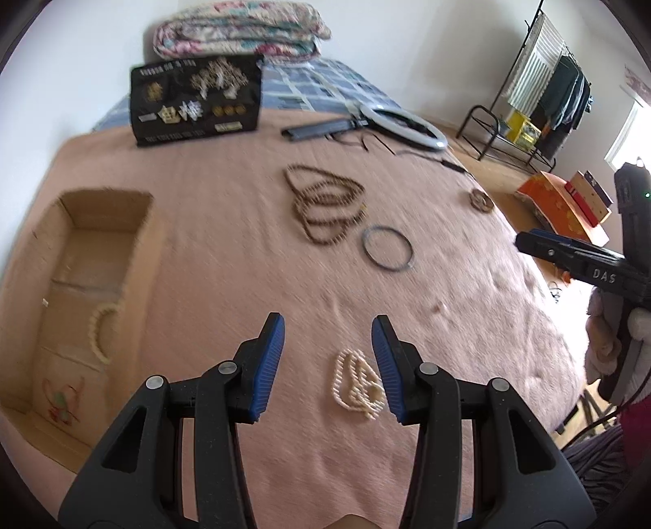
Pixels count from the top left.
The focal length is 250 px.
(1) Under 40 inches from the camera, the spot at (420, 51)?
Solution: nope
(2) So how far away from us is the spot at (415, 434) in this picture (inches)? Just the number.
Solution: 7.1
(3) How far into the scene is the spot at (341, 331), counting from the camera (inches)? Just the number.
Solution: 9.1
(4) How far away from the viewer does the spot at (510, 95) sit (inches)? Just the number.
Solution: 46.7
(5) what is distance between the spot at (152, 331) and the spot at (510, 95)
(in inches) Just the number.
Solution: 87.5
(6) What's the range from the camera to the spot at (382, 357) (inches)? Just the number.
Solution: 3.9
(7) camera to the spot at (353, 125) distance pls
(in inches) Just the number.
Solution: 19.1
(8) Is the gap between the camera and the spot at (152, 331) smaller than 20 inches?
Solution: yep
